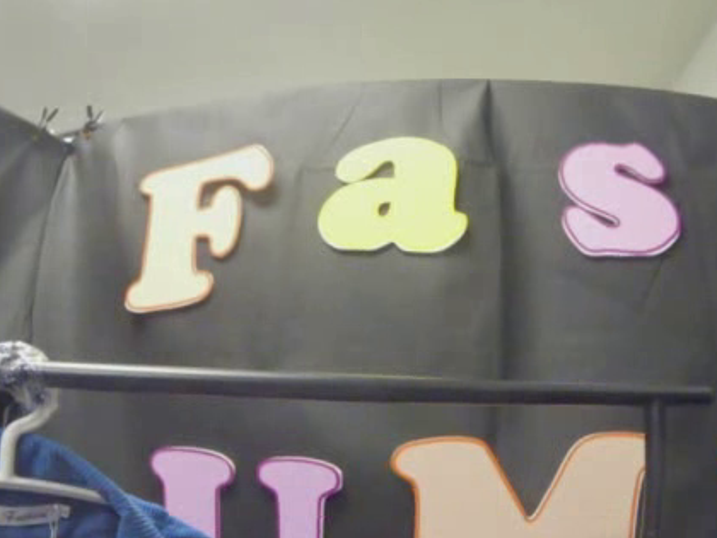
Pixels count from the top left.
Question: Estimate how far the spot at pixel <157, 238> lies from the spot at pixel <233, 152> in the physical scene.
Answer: 0.239m.

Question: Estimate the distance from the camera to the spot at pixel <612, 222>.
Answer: 0.772m.

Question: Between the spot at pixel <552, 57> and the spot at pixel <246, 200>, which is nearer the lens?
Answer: The spot at pixel <246, 200>.

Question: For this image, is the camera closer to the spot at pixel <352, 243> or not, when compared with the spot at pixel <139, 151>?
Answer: Yes.

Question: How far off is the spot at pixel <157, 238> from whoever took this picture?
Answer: 0.950m.

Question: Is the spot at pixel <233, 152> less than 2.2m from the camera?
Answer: Yes.

